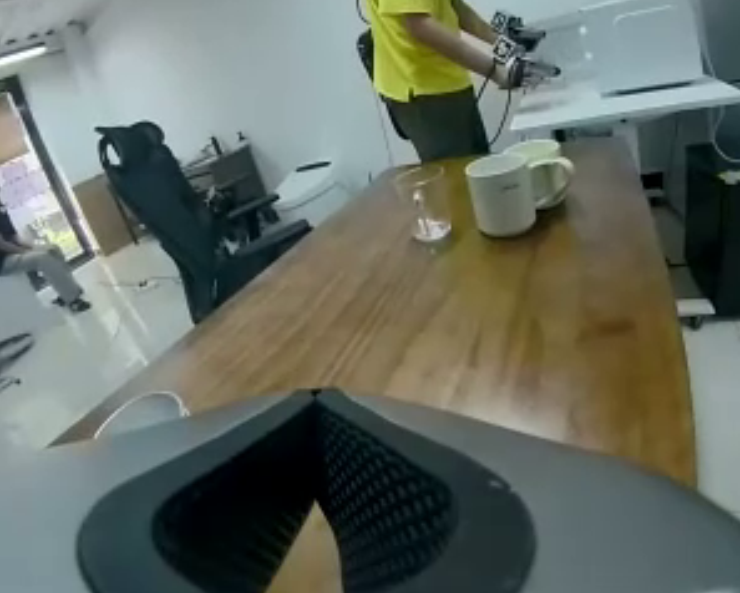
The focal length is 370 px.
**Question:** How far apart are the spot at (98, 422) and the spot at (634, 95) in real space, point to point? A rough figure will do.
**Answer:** Roughly 1.3 m.

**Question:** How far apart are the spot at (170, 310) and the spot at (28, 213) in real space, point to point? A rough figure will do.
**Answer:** Roughly 3.2 m.

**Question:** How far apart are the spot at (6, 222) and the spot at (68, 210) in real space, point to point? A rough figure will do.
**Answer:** Roughly 1.5 m.

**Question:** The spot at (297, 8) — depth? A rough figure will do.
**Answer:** Roughly 2.0 m.

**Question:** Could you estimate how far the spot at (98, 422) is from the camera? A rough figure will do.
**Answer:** Roughly 0.4 m.

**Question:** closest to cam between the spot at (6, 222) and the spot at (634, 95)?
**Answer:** The spot at (634, 95).

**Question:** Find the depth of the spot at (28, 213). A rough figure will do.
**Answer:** Roughly 3.4 m.

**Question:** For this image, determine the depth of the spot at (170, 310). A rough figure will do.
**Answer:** Roughly 2.3 m.

